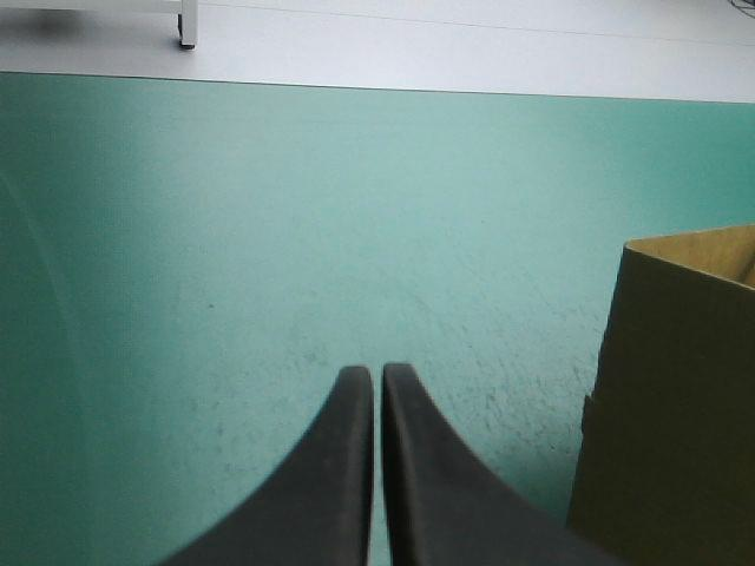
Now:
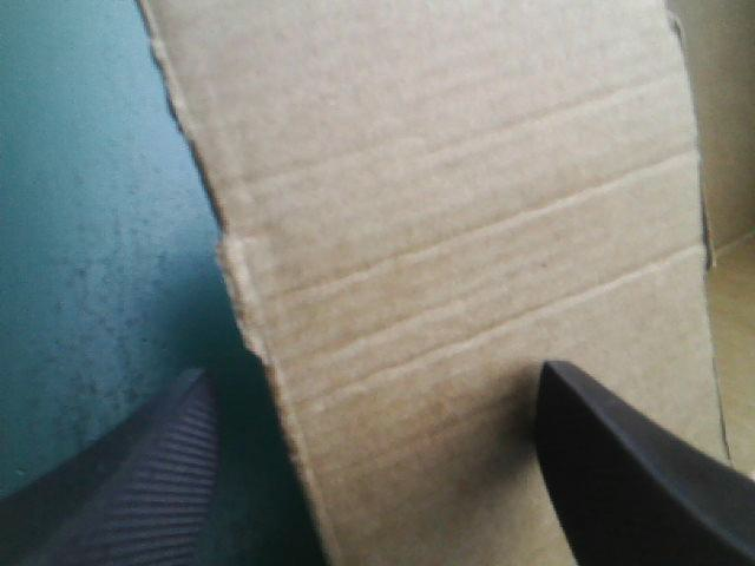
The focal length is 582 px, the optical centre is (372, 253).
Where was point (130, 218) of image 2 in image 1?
[506, 357]
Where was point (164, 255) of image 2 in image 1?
[539, 382]
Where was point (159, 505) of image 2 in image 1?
on the gripper
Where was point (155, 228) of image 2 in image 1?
[525, 362]
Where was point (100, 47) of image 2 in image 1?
[444, 243]
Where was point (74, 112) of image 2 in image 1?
[445, 287]
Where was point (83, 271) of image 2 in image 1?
[493, 398]
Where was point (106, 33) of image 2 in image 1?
[444, 233]
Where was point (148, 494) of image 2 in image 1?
on the gripper
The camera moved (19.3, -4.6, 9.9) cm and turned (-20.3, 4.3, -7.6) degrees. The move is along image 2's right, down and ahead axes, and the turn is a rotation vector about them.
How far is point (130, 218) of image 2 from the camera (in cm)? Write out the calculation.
Same point in image 1: (506, 357)
Lens distortion: small
Corrected for the turn = (506, 357) rotated by (20.3, -4.3, 7.6) degrees = (459, 163)
Disparity in x = 459 - 130 = 329 px
Pixels from centre = 459 - 372 = 87 px
Depth = (focal length * move right - pixels from centre * move ahead) / disparity = (582 * 19.3 - 87 * 9.9) / 329 = (11232.6 - 861.3) / 329 = 10371.3 / 329 = 31.5 cm
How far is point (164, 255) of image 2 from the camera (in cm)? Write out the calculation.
Same point in image 1: (539, 382)
Lens distortion: small
Corrected for the turn = (539, 382) rotated by (20.3, -4.3, 7.6) degrees = (485, 191)
Disparity in x = 485 - 164 = 321 px
Pixels from centre = 485 - 372 = 113 px
Depth = (focal length * move right - pixels from centre * move ahead) / disparity = (582 * 19.3 - 113 * 9.9) / 321 = (11232.6 - 1118.7) / 321 = 10113.9 / 321 = 31.5 cm
